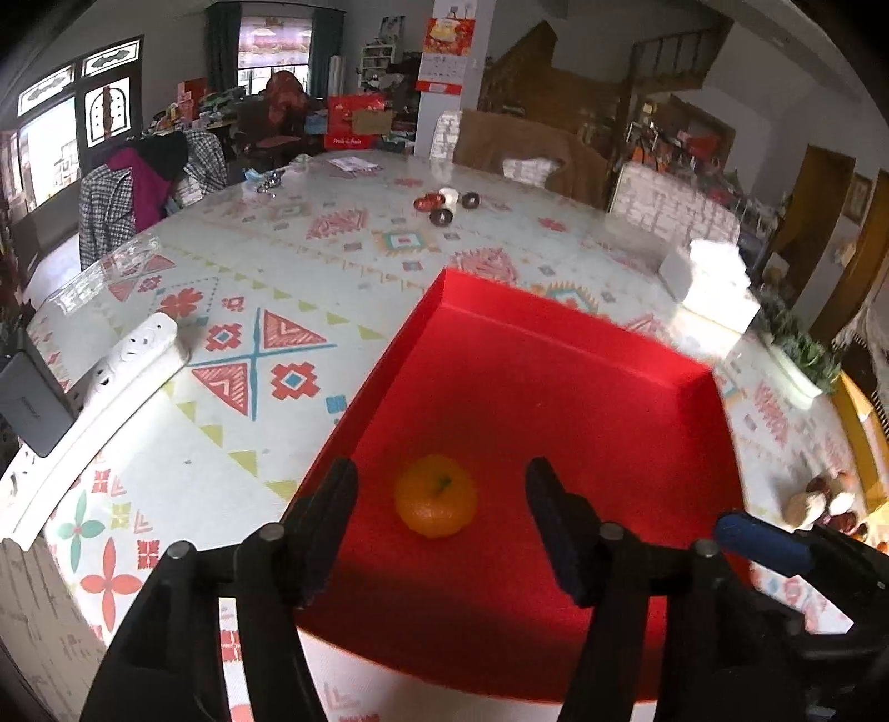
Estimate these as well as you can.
Does the orange surpass 5 cm in width?
1. No
2. Yes
1
Now determine: the orange or the red shallow box, which is farther from the camera?
1. the orange
2. the red shallow box
2
The orange at [436, 496] to the red shallow box at [555, 355], how far?
1. 10.0 cm
2. 15.3 cm
2
